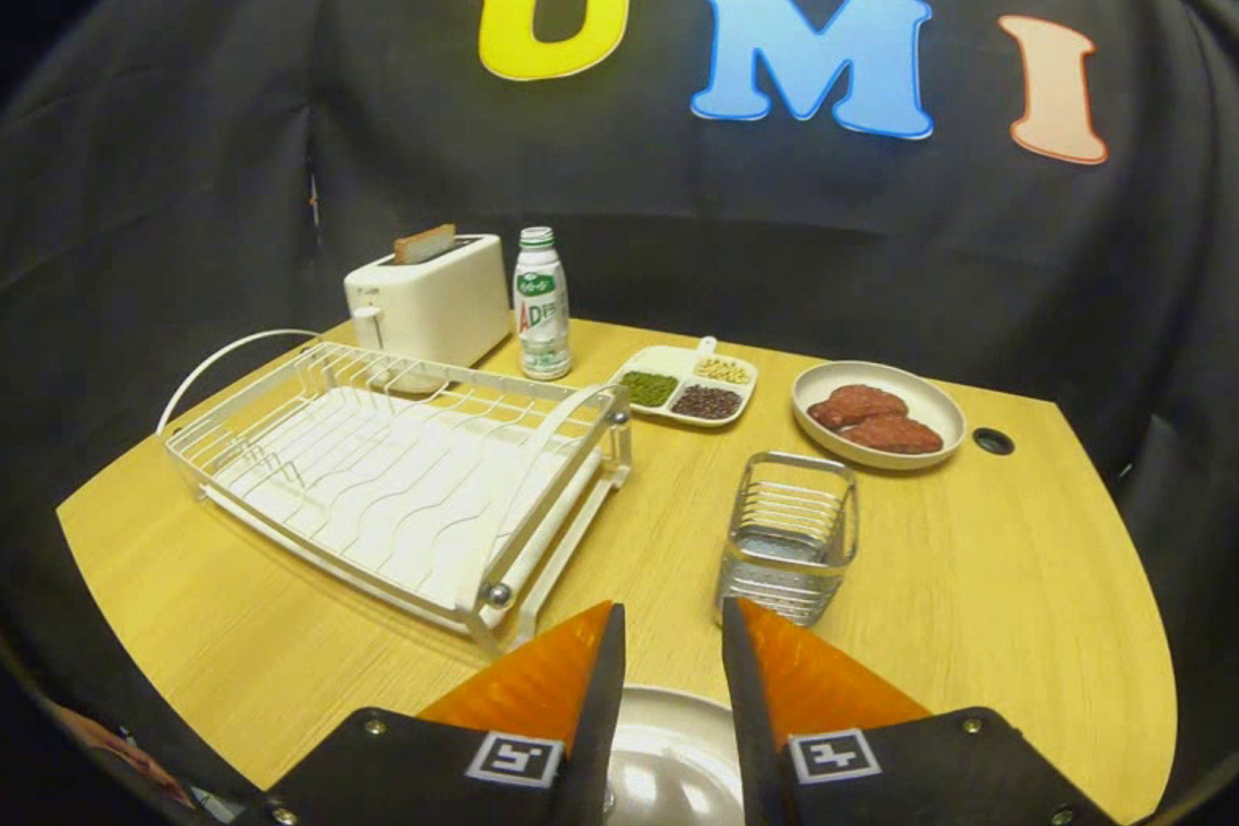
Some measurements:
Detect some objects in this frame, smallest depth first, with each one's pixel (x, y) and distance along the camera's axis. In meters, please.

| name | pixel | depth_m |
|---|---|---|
| metal wire basket | [793, 539] | 0.359 |
| white dish rack | [458, 499] | 0.390 |
| brown meat patty | [894, 433] | 0.495 |
| white toaster | [452, 307] | 0.532 |
| brown meat patty | [846, 406] | 0.538 |
| white bottle | [542, 315] | 0.543 |
| white divided plate | [927, 401] | 0.568 |
| white divided plate | [679, 364] | 0.622 |

